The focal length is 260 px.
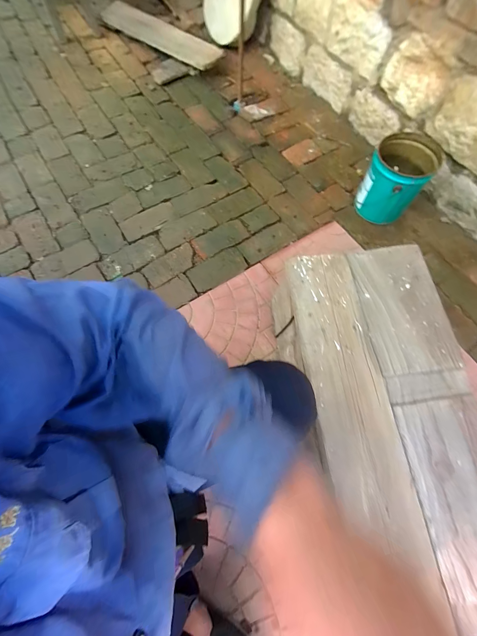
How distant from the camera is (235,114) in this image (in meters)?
1.436

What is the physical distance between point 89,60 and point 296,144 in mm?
1309

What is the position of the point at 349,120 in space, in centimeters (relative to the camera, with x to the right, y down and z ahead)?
(59.7, -105.8, 141.0)

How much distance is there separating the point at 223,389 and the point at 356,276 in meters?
0.608

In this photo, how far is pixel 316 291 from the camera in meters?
0.666

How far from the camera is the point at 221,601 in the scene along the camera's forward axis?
689mm

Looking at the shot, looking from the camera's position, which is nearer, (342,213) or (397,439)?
(397,439)

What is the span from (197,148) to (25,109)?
846 millimetres

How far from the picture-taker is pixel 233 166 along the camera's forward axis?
4.061ft

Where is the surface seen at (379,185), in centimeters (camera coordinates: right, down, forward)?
(54.6, -51.2, 101.9)

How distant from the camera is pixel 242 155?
4.241ft

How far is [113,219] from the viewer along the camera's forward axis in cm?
108.9

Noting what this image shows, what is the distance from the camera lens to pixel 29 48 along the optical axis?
1.444 meters

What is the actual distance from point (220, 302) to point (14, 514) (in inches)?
33.14

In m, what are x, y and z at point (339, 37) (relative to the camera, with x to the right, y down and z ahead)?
(0.487, -1.352, 1.268)

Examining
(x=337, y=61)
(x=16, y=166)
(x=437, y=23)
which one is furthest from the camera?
(x=337, y=61)

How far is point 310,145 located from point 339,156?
15.6 centimetres

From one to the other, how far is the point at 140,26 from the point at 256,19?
707 millimetres

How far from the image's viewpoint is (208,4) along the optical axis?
188.6cm

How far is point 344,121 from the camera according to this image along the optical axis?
1.407m

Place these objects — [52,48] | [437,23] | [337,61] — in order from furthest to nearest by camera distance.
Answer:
1. [52,48]
2. [337,61]
3. [437,23]

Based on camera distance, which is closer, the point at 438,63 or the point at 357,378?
the point at 357,378

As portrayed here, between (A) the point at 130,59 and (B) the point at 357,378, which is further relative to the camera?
(A) the point at 130,59
